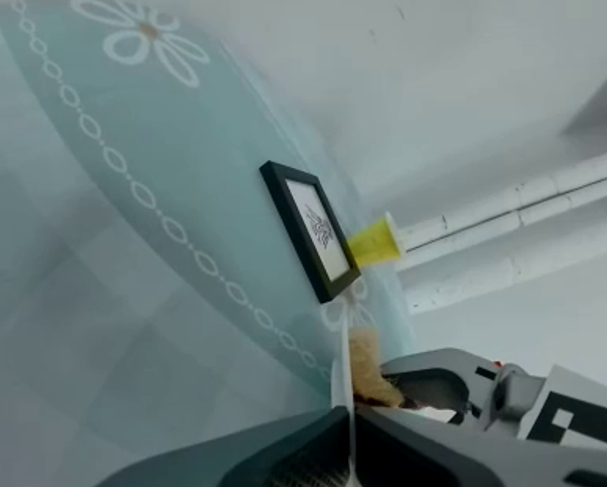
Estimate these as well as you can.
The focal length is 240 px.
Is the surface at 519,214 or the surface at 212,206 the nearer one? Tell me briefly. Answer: The surface at 212,206 is closer to the camera.
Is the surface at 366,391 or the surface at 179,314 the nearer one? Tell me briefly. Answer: The surface at 179,314 is closer to the camera.
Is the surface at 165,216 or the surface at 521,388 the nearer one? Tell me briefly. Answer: The surface at 521,388 is closer to the camera.
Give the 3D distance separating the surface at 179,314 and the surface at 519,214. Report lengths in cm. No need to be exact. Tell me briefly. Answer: Estimated: 74 centimeters.
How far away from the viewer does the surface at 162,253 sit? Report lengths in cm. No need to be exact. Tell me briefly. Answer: Depth: 12 centimeters.
